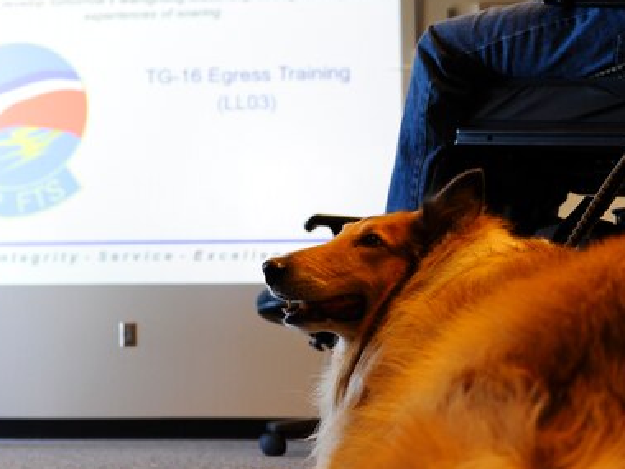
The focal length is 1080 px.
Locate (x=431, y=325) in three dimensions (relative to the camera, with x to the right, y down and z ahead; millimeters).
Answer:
(157, 119, 1410)

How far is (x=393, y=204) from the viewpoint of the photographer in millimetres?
2004

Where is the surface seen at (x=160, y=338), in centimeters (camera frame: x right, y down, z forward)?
(-68, 47, 498)

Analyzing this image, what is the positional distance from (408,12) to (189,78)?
103 centimetres

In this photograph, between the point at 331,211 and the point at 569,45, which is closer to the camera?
the point at 569,45

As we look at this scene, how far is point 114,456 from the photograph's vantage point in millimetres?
3525

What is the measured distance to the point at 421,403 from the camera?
1037mm

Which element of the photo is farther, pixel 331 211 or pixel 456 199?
pixel 331 211

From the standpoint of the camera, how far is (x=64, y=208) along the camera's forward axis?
4.97 meters

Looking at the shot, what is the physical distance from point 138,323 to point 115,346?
0.15 meters

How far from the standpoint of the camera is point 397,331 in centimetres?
152

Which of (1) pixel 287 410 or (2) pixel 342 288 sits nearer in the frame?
(2) pixel 342 288

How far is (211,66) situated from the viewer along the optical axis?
16.2 ft

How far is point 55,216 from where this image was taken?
4980 millimetres

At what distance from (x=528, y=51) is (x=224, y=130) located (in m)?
3.29

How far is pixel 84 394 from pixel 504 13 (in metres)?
3.70

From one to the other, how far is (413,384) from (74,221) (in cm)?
400

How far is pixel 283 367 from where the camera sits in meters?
4.90

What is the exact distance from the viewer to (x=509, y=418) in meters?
0.88

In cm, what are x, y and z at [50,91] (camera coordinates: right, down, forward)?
(-117, -64, 503)

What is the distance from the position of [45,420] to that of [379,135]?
6.59 feet
